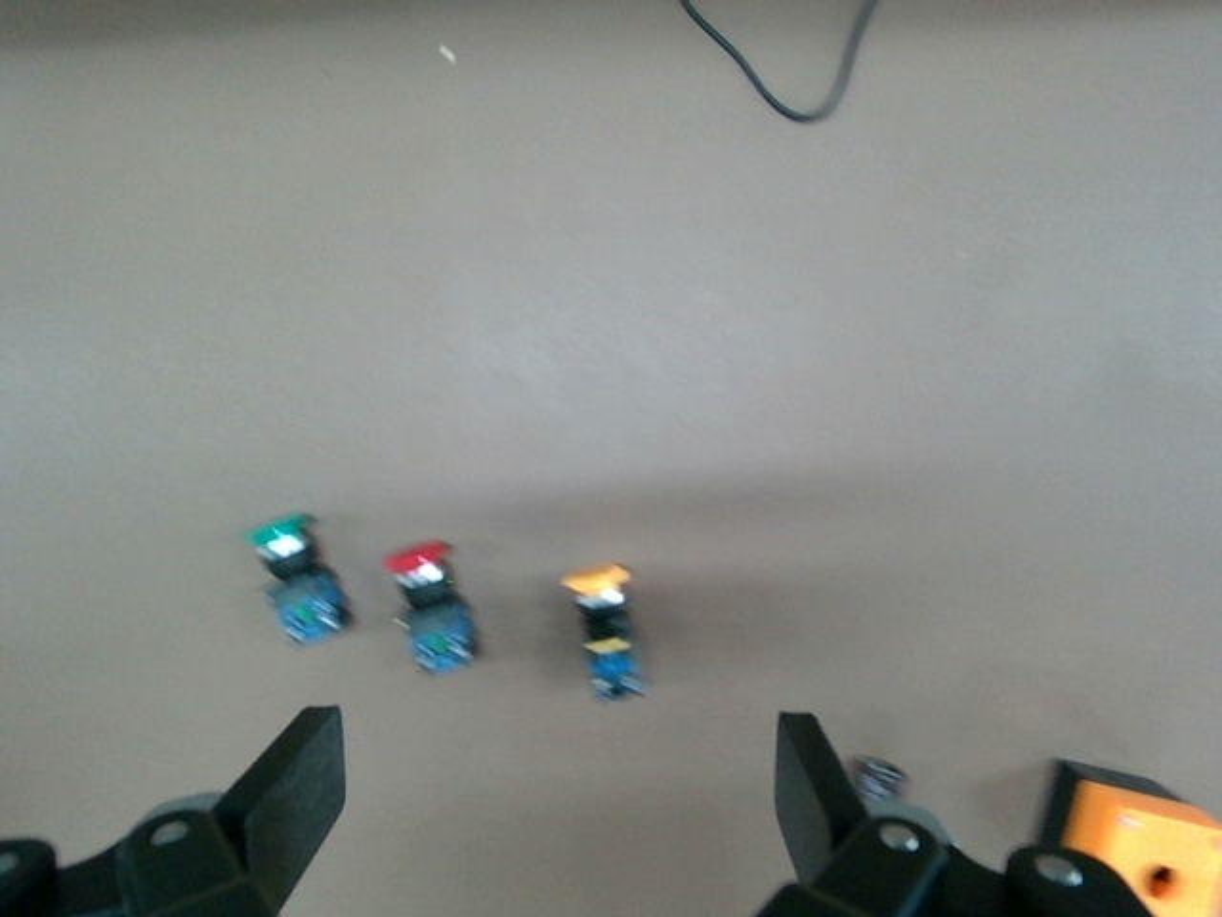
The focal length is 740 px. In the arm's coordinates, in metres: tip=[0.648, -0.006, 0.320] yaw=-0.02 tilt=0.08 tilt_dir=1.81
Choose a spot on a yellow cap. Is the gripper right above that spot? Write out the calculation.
Yellow cap: at (604, 577)
Spot straight below the gripper: (604, 533)
Offset right in the picture: about -0.001 m
Offset up in the picture: about -0.024 m
Picture right, in the arm's axes = (cos(yaw), sin(yaw)) = (cos(-0.02), sin(-0.02)) = (1.000, -0.020)
Picture up, in the arm's axes = (-sin(yaw), cos(yaw)) = (0.020, 1.000)
Move = offset right * picture right + offset up * picture up = -0.001 * (1.000, -0.020) + (-0.024) * (0.020, 1.000) = (-0.001, -0.024) m
Goal = tip + move = (0.648, -0.006) + (-0.001, -0.024) = (0.647, -0.030) m
Length of the move = sqrt((-0.001)^2 + (-0.024)^2) = 0.024 m
Lined up (within 0.02 m)? 0.024 >= 0.02, so no
